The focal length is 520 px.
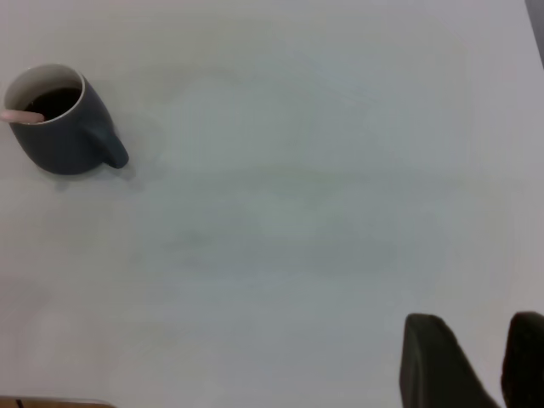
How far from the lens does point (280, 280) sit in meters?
0.508

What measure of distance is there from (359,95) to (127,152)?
27.9 centimetres

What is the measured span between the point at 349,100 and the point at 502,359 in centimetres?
32.4

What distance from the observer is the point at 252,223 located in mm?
539

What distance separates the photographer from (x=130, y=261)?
1.705 ft

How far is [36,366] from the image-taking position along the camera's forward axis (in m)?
0.470

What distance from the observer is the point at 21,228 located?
539 mm

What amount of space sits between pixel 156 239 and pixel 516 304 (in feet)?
1.169

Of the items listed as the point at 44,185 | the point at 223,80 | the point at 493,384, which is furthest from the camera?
the point at 223,80

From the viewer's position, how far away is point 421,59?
2.127 feet

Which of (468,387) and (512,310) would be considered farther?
(512,310)

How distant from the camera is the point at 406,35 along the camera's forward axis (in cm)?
66.9

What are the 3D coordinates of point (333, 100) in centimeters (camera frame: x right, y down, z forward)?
(7.9, -12.9, 61.8)

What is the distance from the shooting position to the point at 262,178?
56.6 cm

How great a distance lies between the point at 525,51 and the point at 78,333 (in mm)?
613

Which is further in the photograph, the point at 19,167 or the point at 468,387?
the point at 19,167

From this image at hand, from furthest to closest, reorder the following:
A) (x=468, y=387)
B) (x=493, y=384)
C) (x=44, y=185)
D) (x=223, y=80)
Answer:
(x=223, y=80), (x=44, y=185), (x=493, y=384), (x=468, y=387)

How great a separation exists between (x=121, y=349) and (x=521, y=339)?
1.367 feet

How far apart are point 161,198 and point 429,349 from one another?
0.476 metres

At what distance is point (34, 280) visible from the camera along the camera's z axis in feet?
1.677

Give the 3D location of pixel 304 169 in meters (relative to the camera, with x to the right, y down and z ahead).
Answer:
(0.041, -0.043, 0.571)

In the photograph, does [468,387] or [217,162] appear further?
[217,162]

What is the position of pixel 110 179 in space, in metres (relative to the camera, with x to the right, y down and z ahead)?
(-0.172, -0.031, 0.568)
